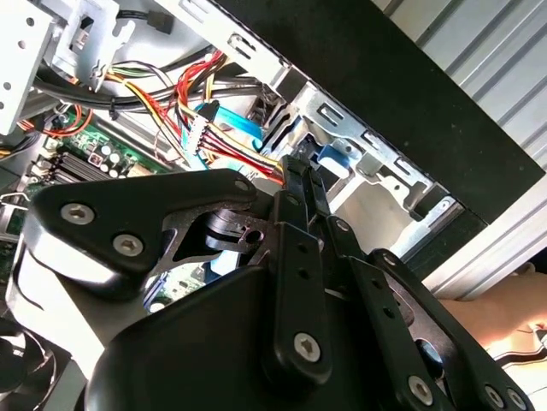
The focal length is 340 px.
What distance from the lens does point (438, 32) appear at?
288mm

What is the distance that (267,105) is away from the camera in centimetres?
27.5

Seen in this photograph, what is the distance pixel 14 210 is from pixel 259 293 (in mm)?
331

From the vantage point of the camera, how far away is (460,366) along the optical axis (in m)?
0.085

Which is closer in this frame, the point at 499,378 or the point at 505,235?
the point at 499,378

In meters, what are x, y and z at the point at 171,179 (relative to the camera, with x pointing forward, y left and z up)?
(0.099, 0.029, 0.007)

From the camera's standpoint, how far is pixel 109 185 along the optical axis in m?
0.084

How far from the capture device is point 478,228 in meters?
0.174

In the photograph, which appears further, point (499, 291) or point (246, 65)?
point (499, 291)

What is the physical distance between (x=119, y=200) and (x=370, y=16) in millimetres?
111

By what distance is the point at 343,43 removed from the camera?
0.130 meters

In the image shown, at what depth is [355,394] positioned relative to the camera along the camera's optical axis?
69 millimetres

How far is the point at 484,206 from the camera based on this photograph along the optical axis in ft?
0.550

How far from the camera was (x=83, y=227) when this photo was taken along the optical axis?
71 mm

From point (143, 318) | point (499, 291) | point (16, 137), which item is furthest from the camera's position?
point (499, 291)

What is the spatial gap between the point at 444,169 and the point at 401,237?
45mm

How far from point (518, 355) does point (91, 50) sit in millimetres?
627

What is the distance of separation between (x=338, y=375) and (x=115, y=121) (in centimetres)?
30.3

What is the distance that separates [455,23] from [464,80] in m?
0.050

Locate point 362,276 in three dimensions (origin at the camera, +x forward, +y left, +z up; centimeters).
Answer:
(9.6, -2.6, -2.1)

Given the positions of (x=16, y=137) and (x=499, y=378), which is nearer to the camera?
(x=499, y=378)

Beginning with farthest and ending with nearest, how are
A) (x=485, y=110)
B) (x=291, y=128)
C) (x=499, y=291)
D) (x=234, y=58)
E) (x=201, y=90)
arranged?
(x=499, y=291), (x=485, y=110), (x=201, y=90), (x=291, y=128), (x=234, y=58)

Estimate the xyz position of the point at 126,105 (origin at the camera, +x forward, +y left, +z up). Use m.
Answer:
(0.253, 0.110, 0.074)
